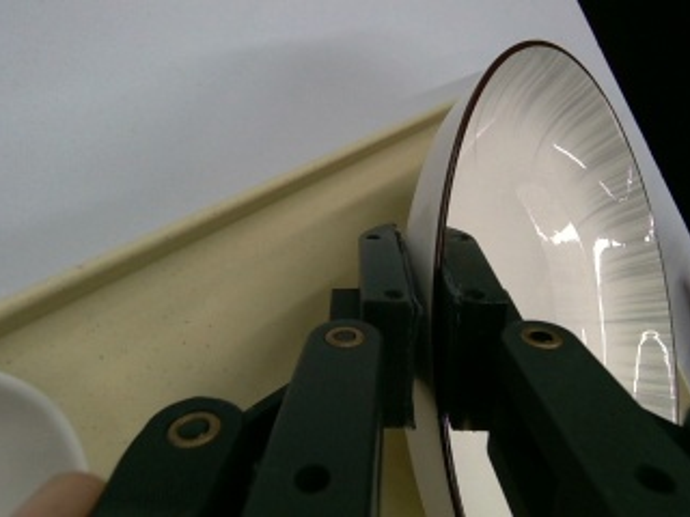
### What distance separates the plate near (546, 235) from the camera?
188 mm.

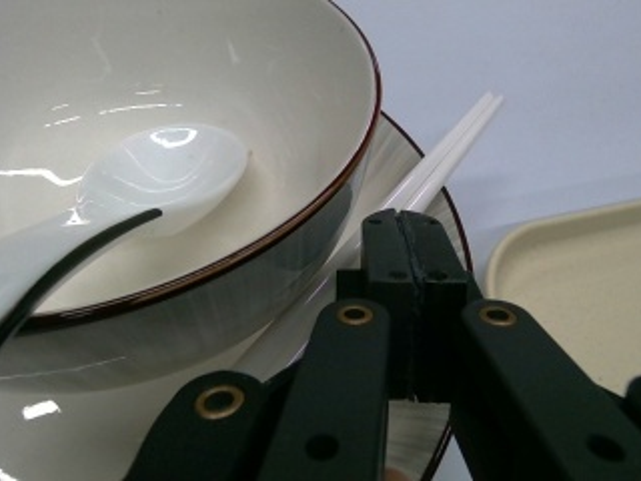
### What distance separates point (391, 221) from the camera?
100 mm.

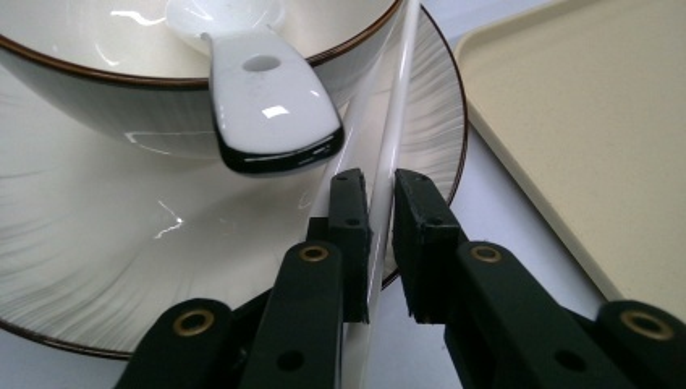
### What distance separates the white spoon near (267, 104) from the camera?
53 mm.

